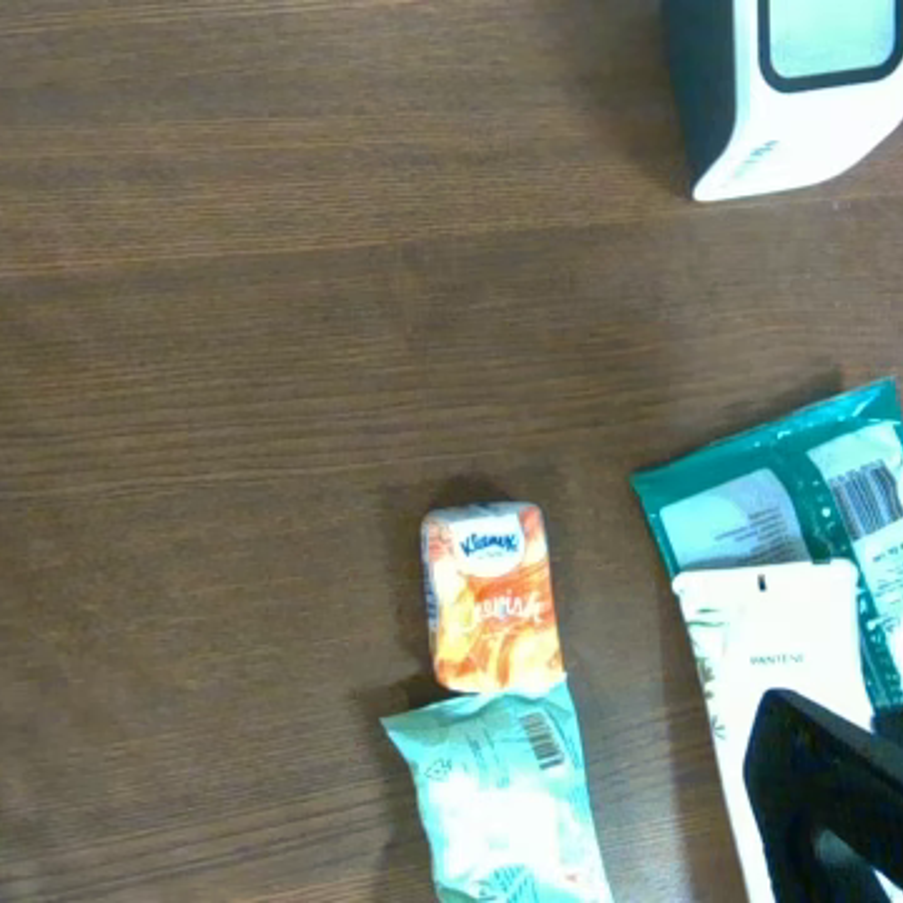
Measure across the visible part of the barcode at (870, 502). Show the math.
True size ≈ 2.8 cm
Edge pixels: (857, 471), (880, 526)
Size in pixels = √((880 − 857)² + (526 − 471)²) = 60 px
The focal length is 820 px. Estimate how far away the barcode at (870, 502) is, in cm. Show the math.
Depth = focal length × true size ÷ size in pixels = 820 × 2.8 ÷ 60 = 38.3 cm
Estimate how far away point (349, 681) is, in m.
0.36
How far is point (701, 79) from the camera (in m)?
0.39
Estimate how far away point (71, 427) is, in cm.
35.9
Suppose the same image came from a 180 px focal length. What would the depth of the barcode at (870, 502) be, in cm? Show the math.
Depth = focal length × true size ÷ size in pixels = 180 × 2.8 ÷ 60 = 8.4 cm
